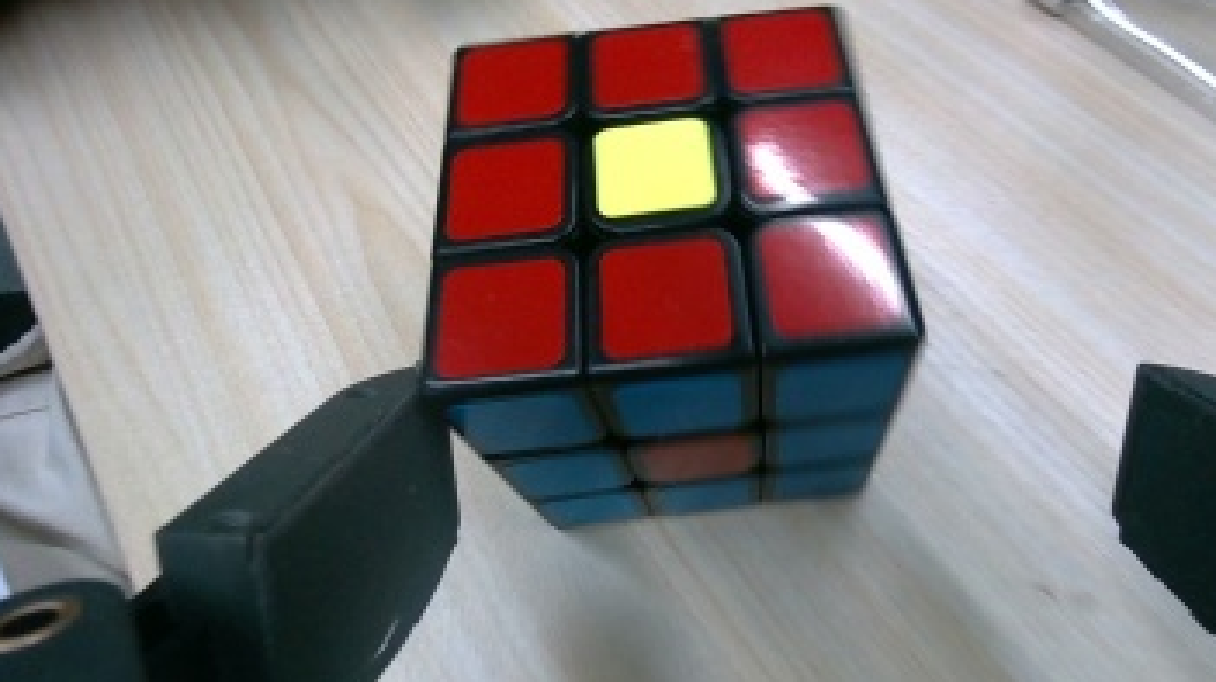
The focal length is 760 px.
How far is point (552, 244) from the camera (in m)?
0.083
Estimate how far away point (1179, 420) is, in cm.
8.3
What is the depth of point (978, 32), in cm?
18.3
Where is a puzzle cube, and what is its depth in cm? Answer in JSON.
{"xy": [677, 327], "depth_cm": 8.4}
